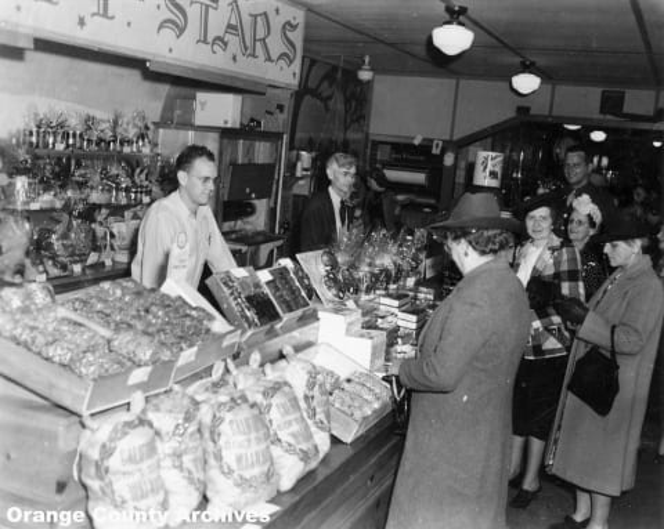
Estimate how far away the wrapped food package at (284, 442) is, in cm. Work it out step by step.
Edge pixels: (260, 379), (295, 484)
True size ≈ 34.8 cm
Size in pixels = √((295 − 260)² + (484 − 379)²) = 111 px
Focal length ≈ 690 px
Depth = focal length × true size ÷ size in pixels = 690 × 34.8 ÷ 111 = 216.3 cm
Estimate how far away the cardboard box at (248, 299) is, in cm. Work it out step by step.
Edge pixels: (226, 271), (258, 327)
True size ≈ 24.8 cm
Size in pixels = √((258 − 226)² + (327 − 271)²) = 64 px
Depth = focal length × true size ÷ size in pixels = 690 × 24.8 ÷ 64 = 267.4 cm
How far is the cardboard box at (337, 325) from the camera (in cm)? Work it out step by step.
Edge pixels: (318, 325), (361, 325)
True size ≈ 19.8 cm
Size in pixels = 361 − 318 = 43 px
Depth = focal length × true size ÷ size in pixels = 690 × 19.8 ÷ 43 = 317.7 cm
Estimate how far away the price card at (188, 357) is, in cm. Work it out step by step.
Edge pixels: (177, 365), (197, 347)
True size ≈ 8.7 cm
Size in pixels = √((197 − 177)² + (365 − 347)²) = 27 px
Depth = focal length × true size ÷ size in pixels = 690 × 8.7 ÷ 27 = 222.3 cm
